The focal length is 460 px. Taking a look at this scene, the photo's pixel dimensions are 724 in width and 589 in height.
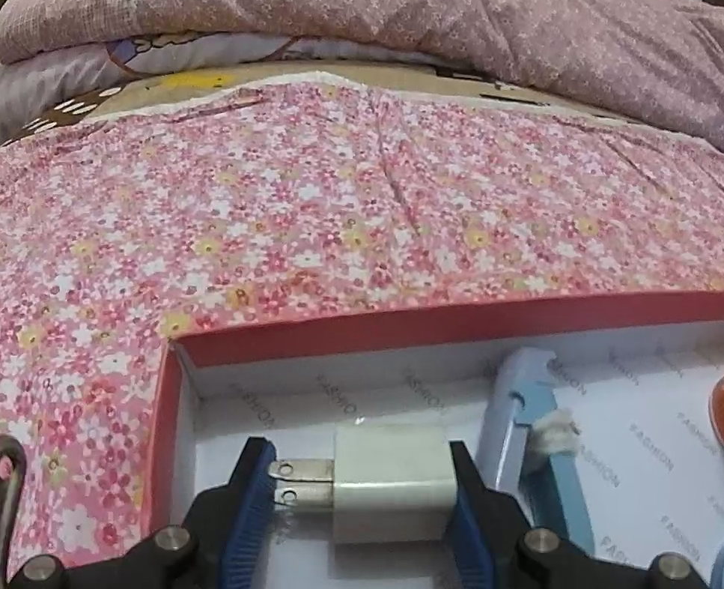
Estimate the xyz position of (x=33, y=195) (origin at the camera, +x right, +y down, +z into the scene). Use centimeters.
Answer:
(-22.5, -7.4, 25.2)

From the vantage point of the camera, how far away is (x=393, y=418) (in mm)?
136

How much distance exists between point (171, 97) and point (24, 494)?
0.437m

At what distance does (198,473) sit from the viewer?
120 millimetres

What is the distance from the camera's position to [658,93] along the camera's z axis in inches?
18.34

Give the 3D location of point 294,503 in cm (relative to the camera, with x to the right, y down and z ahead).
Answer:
(-1.7, 5.3, 10.8)

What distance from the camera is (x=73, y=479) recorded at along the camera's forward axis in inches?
4.30

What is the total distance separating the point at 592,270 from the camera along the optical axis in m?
0.201

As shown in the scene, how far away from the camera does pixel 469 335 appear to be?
13.4 cm

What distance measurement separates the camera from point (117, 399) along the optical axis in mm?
129

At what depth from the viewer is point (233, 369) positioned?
126 mm

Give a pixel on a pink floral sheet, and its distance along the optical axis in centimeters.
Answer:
(296, 212), 22.6 centimeters

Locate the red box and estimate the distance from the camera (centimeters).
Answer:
(446, 317), 12.8 centimeters

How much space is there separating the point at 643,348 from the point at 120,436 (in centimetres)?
18.6

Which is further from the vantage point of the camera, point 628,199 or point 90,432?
point 628,199

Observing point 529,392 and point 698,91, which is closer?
point 529,392

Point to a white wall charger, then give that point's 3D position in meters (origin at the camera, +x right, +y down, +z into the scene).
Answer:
(394, 482), at (0.007, 0.041, 0.095)

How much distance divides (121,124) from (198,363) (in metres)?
0.308

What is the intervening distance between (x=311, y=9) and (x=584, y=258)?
0.452m

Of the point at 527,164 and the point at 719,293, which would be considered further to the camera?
the point at 527,164

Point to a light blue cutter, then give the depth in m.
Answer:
[505,432], 0.120 m
